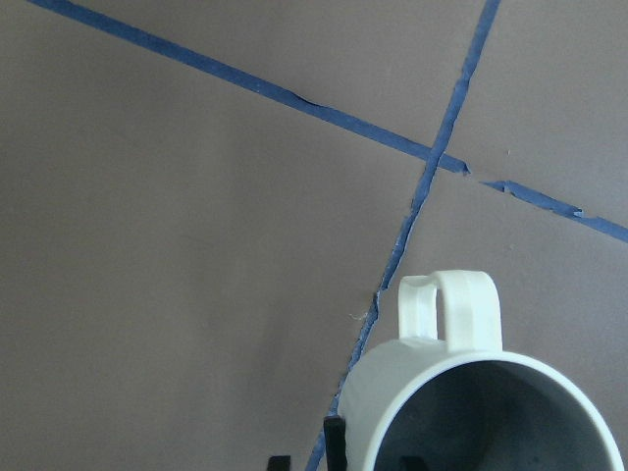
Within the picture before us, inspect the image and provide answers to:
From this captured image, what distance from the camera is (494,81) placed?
12.92 inches

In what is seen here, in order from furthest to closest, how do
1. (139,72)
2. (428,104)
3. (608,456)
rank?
(428,104)
(139,72)
(608,456)

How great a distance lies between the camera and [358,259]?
0.333 meters

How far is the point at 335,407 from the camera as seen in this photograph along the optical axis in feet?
1.127

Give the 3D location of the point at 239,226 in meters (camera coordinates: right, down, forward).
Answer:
(-0.053, -0.008, 0.322)

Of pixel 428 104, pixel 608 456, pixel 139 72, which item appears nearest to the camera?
pixel 608 456

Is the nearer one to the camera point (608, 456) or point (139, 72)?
point (608, 456)

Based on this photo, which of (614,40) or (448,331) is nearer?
(448,331)

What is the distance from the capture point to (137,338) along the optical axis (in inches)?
12.73

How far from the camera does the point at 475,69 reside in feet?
1.069

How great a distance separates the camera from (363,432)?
6.00 inches

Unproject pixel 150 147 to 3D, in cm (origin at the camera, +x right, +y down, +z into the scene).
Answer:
(-11.1, -6.1, 30.9)

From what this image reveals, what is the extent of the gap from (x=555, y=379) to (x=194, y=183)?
9.55 inches

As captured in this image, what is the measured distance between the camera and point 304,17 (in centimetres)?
30.9

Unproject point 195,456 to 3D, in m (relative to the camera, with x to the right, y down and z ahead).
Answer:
(-0.088, 0.162, 0.337)

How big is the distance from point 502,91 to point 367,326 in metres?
0.197

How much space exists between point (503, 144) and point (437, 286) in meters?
0.191

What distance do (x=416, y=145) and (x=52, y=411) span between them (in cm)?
32.1

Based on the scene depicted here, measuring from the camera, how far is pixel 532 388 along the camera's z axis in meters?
0.190

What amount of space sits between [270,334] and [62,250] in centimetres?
15.4

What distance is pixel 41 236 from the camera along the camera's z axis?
0.309 meters

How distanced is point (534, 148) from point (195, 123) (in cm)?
24.5
